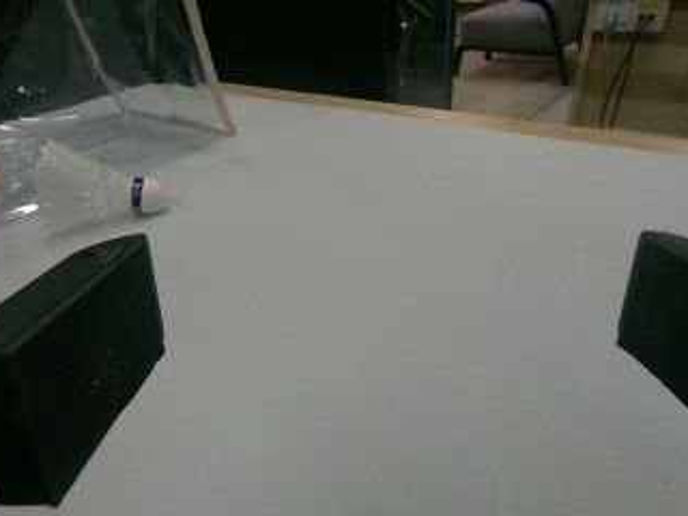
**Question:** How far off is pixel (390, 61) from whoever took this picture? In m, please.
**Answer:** Maybe 1.660 m.

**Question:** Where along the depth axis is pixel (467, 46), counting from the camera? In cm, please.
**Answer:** It's about 315.6 cm away.

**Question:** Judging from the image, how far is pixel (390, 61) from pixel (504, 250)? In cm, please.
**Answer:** Somewhere around 155.0 cm.

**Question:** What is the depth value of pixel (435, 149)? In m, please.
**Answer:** It's 0.423 m away.

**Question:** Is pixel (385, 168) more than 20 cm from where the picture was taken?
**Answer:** yes

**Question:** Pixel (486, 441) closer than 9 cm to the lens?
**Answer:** no

